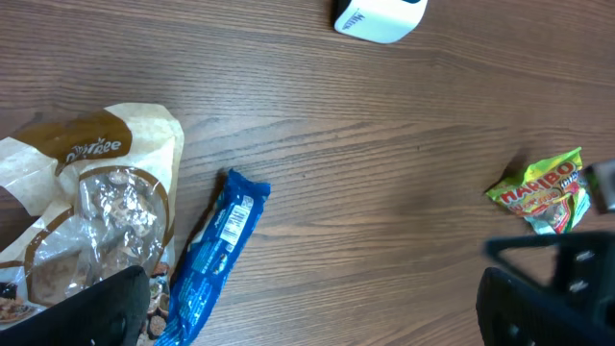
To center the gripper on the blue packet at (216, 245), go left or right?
left
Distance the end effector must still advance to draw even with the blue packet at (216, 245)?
16.2 cm
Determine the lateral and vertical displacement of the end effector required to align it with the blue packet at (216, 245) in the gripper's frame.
left 8.5 cm and down 11.6 cm
